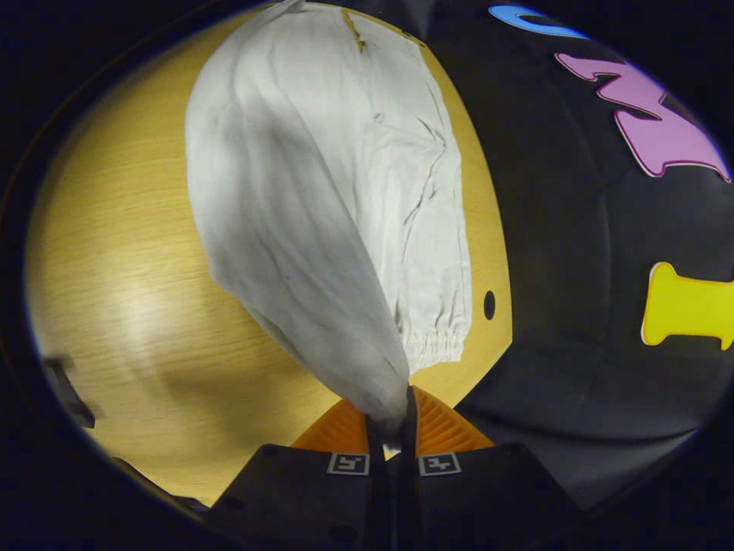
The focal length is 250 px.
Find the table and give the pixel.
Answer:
(128, 268)

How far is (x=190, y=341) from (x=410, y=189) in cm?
25.0

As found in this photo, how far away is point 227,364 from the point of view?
5.39 inches

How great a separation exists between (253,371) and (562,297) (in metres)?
0.53

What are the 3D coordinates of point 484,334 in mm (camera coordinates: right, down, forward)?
(200, 114, 375)

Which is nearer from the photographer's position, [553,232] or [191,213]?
[191,213]

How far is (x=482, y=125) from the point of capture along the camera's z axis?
41.4 cm

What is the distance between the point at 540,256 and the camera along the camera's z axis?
409mm

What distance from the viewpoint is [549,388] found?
396mm

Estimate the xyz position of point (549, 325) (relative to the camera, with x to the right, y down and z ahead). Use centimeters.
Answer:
(38.7, 12.1, 40.6)

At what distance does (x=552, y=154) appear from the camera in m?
0.33

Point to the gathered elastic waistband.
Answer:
[437, 347]

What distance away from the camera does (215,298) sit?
13.8 centimetres

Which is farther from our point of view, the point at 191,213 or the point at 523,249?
the point at 523,249

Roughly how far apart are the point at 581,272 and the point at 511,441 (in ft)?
1.39

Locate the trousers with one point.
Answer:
(312, 229)

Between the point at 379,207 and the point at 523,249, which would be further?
the point at 523,249

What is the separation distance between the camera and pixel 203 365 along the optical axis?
4.95 inches

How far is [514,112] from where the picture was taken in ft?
1.11

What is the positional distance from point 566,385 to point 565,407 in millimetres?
75
